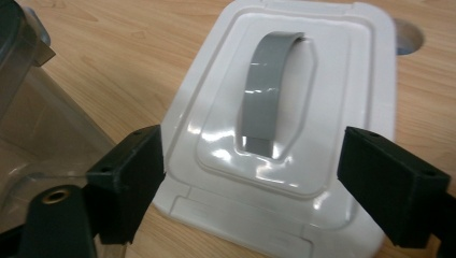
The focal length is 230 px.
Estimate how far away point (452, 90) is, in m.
0.184
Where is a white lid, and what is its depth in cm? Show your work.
Pixel: (272, 202)
Edges: (167, 114), (392, 137)
Size in the image = sqrt((392 - 167)^2 + (137 - 114)^2) = 226 px
Actual size: about 17.1 cm
Depth = focal length * actual size / size in the image = 230 * 17.1 / 226 = 17.4 cm
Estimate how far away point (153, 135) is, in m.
0.088
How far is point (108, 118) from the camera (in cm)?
21.8
